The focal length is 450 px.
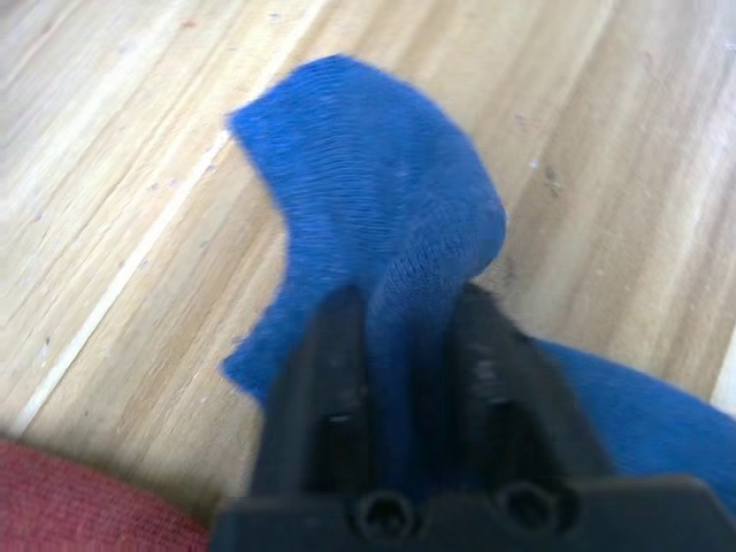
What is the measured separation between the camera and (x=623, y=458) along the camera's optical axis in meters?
0.09

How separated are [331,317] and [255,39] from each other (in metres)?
0.12

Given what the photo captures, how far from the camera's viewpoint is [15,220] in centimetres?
13.4

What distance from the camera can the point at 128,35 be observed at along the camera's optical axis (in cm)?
15.4

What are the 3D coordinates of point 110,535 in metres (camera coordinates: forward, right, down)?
(0.094, -0.055, 0.056)

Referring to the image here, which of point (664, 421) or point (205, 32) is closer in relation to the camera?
point (664, 421)

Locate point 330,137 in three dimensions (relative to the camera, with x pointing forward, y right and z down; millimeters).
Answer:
(113, -10, -34)

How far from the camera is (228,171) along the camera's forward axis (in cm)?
13.6

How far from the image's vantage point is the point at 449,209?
92mm

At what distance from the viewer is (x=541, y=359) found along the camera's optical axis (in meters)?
0.07

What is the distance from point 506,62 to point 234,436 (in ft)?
0.45

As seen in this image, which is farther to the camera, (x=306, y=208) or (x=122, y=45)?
(x=122, y=45)

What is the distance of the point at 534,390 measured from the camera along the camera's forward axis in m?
0.07

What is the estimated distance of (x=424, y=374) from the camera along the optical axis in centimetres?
8.1

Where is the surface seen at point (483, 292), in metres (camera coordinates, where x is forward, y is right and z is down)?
(0.084, 0.021, 0.004)

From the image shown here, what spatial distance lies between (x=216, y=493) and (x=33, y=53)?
6.20 inches

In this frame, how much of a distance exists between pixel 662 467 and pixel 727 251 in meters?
0.07

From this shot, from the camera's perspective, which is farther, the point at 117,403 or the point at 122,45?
the point at 122,45

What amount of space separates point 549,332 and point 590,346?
0.01 metres

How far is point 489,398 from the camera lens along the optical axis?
66mm

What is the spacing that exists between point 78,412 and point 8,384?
0.071 feet
